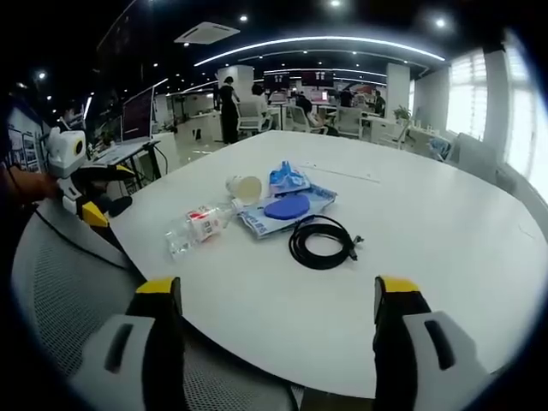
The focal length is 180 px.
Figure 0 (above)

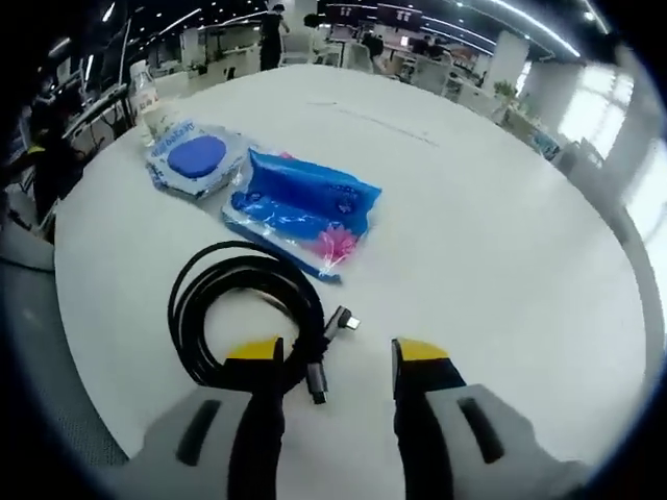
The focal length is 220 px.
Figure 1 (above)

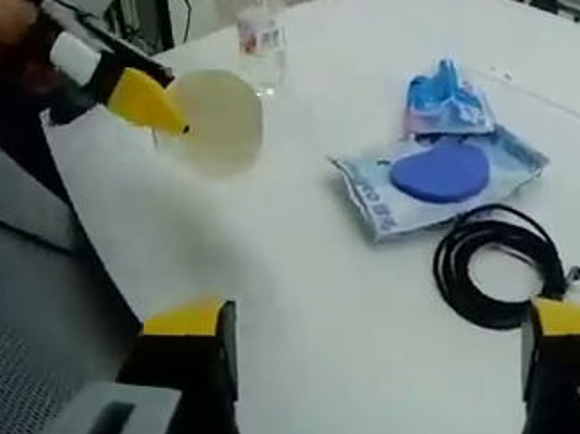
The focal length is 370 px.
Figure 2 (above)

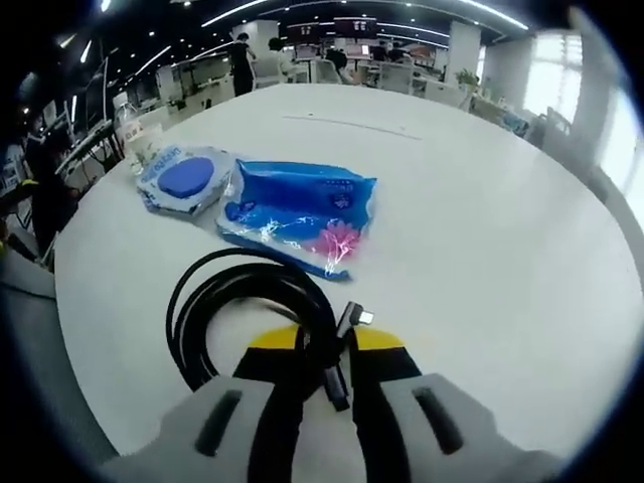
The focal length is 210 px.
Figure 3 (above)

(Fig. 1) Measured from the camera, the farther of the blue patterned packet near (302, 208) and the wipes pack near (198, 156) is the wipes pack.
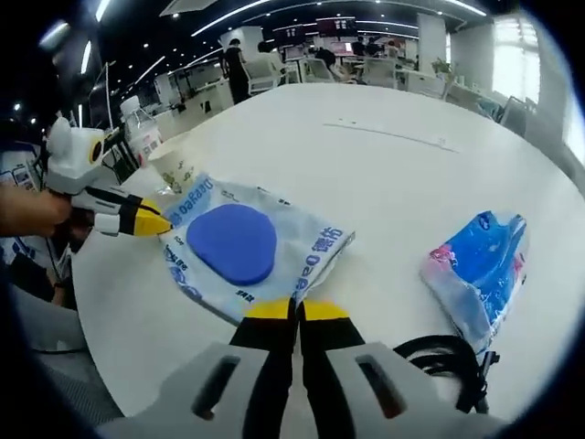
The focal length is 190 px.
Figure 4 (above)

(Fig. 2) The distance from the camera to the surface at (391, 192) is 33.9cm.
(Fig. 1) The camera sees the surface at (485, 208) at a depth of 24.2cm.
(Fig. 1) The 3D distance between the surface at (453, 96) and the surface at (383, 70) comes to 104.9cm.
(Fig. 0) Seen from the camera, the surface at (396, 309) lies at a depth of 6.2cm.
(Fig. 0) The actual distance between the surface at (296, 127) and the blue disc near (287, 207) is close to 253.4cm.
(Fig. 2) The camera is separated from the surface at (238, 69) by 54.7cm.
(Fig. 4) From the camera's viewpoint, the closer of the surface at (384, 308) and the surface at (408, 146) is the surface at (384, 308).
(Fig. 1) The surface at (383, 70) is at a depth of 170.7cm.
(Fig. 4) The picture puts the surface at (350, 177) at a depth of 23.3cm.
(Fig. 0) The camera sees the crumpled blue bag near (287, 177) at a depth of 44.1cm.
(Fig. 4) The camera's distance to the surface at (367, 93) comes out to 57.5cm.
